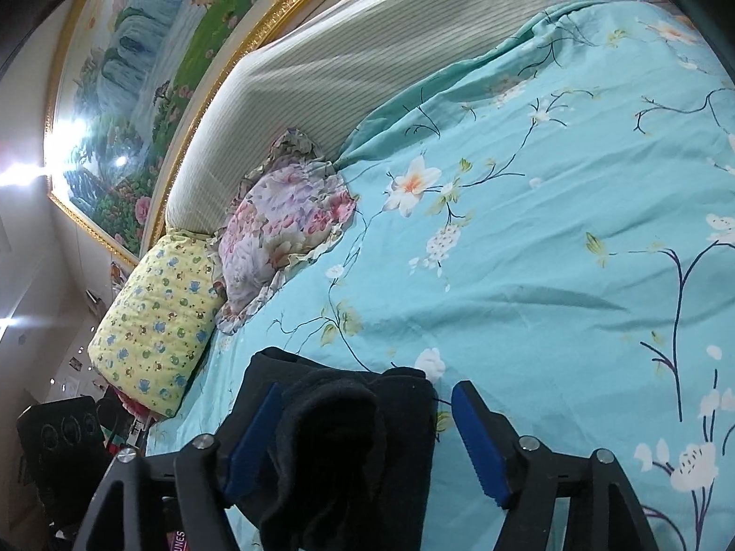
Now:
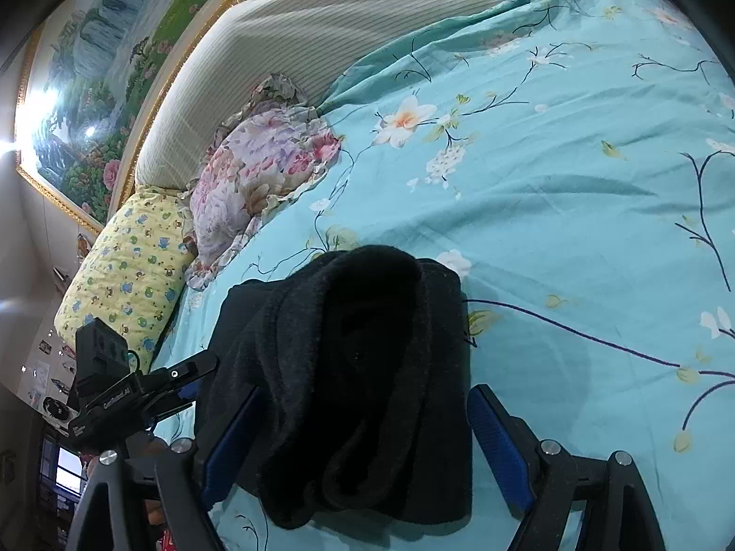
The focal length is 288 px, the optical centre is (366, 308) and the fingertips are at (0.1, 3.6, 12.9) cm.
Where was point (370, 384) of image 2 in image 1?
[336, 480]
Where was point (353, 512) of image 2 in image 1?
out of view
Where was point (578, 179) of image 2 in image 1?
[547, 292]
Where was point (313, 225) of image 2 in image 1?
[327, 294]
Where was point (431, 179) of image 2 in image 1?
[428, 263]
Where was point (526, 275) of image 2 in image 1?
[484, 387]
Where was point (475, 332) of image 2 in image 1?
[440, 429]
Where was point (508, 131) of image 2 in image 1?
[500, 213]
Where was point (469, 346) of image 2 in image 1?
[434, 440]
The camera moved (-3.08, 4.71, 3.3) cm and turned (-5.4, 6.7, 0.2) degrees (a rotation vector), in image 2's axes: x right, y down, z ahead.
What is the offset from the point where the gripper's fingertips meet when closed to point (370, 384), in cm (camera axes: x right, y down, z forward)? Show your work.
Same point in image 1: (336, 480)
Lens distortion: noticeable, but triangulation still works here
Corrected for the turn = (336, 480) rotated by (5.4, -6.7, -0.2) degrees = (304, 448)
Parallax in x = 304 − 370 = -66 px
Pixels from centre = 304 − 366 = -62 px
Depth = (focal length × move right − pixels from centre × move ahead) ÷ parallax = (288 × (-3.08) − (-62) × 3.3) ÷ (-66) = (-887.04 − (-204.6)) ÷ (-66) = -682.44 ÷ (-66) = 10.3 cm
Right of the camera = (x − centre x) × depth ÷ focal length = (370 − 366) × 10.3 ÷ 288 = 0.1 cm
Down from the camera = (y − centre y) × depth ÷ focal length = (384 − 308) × 10.3 ÷ 288 = 2.7 cm
Offset = (right, down, depth) − fingertips = (0.1, 2.7, 10.3) − (0.1, 3.6, 12.9) = (0.0, -0.9, -2.6) cm
Between the fingers? maybe
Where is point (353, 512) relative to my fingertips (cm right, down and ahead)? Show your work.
Same point in image 1: out of view, so can't triangulate
Depth ≈ 13.6 cm
Right of the camera ≈ -0.7 cm
Down from the camera ≈ 11.8 cm
Offset = (right, down, depth) − fingertips = (-0.7, 11.8, 13.6) − (0.1, 3.6, 12.9) = (-0.8, 8.2, 0.7) cm
Between the fingers? no
